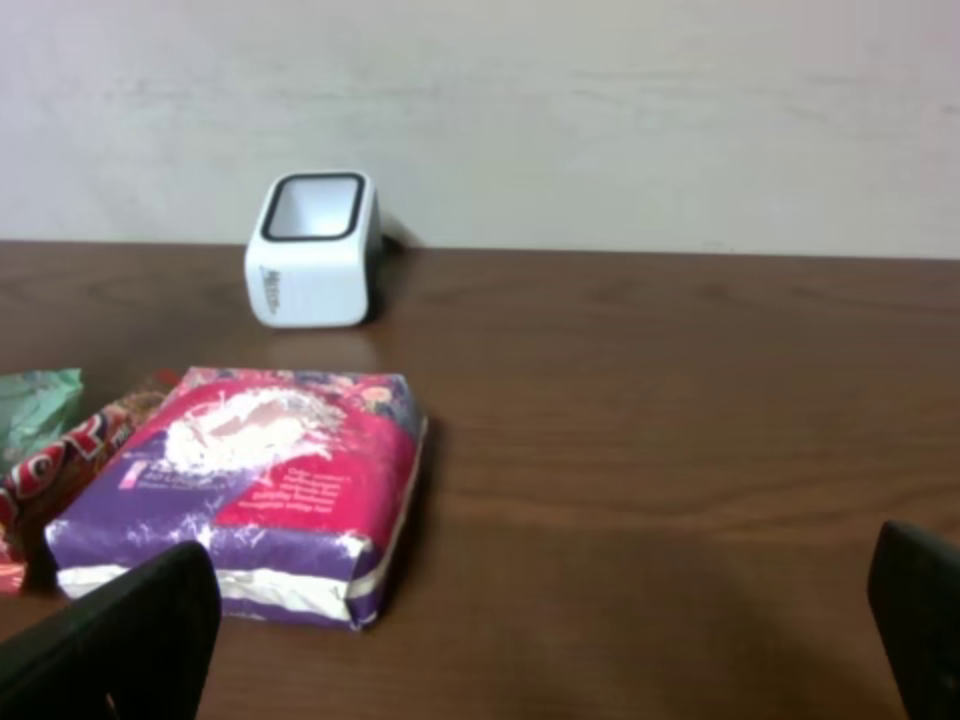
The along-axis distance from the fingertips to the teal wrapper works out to 9 inches.
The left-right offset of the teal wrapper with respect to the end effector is 11 inches left.
